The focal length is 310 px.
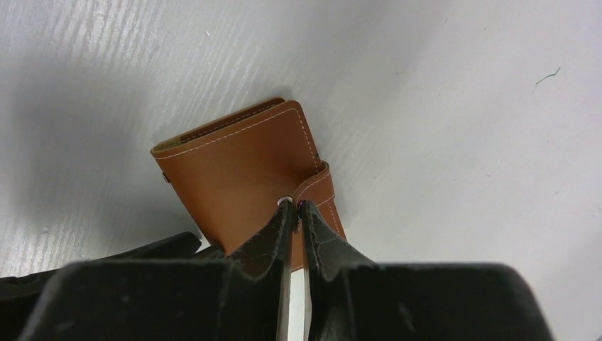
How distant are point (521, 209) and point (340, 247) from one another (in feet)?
0.755

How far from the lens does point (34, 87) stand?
0.445ft

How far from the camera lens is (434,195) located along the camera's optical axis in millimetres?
217

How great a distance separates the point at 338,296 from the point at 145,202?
0.543ft

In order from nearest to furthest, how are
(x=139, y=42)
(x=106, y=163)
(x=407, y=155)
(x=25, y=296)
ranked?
(x=25, y=296) → (x=139, y=42) → (x=106, y=163) → (x=407, y=155)

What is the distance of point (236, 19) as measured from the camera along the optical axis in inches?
5.59

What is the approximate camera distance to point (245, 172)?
154mm

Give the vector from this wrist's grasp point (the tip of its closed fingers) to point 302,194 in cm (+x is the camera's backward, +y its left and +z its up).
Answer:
(-0.7, -0.3, 0.5)

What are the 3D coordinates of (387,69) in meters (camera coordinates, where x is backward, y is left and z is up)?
(-0.169, -0.049, 0.056)

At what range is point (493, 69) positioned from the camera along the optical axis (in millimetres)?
183

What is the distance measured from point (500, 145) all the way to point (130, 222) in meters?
0.243

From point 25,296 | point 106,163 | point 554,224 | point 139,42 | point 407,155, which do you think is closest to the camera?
point 25,296

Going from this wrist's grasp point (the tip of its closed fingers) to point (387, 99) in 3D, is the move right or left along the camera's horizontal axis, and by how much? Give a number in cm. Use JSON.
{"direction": "right", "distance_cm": 5.3}

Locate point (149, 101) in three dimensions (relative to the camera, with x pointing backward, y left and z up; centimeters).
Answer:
(-14.9, 7.3, 3.4)

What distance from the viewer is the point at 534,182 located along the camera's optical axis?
0.767ft

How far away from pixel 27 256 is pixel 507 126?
0.997 ft

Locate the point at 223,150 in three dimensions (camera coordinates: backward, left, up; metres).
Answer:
(-0.147, 0.036, 0.010)

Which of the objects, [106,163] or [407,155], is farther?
[407,155]

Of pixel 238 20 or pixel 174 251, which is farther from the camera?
pixel 174 251

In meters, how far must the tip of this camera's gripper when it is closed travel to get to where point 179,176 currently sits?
0.059

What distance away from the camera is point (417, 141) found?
19.4 cm

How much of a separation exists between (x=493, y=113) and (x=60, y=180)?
25.5 cm

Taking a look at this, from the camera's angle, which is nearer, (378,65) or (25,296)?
(25,296)

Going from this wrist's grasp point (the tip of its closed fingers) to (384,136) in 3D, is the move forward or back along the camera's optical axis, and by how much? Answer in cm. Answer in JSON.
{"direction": "forward", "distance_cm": 3.8}

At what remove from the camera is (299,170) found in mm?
160

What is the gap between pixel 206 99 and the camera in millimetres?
154
